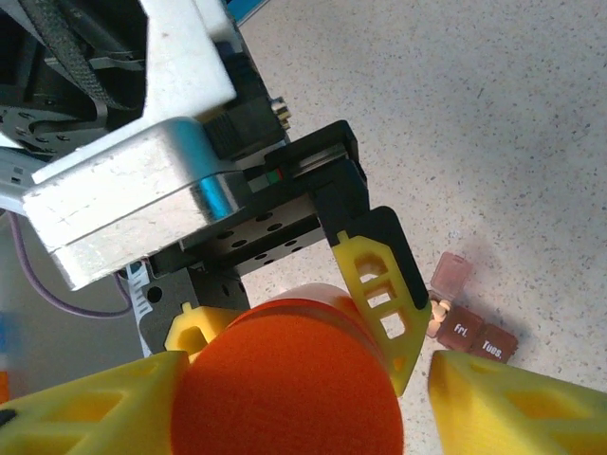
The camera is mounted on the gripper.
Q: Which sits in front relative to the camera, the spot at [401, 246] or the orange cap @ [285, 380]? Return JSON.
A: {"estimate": "orange cap @ [285, 380]"}
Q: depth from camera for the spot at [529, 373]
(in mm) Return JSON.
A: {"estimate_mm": 75}
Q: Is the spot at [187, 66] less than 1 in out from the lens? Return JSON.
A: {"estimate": false}
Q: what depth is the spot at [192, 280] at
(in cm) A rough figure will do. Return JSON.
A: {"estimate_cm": 14}
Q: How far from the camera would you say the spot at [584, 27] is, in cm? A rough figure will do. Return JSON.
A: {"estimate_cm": 36}
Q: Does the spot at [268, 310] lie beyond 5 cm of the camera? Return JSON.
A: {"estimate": true}
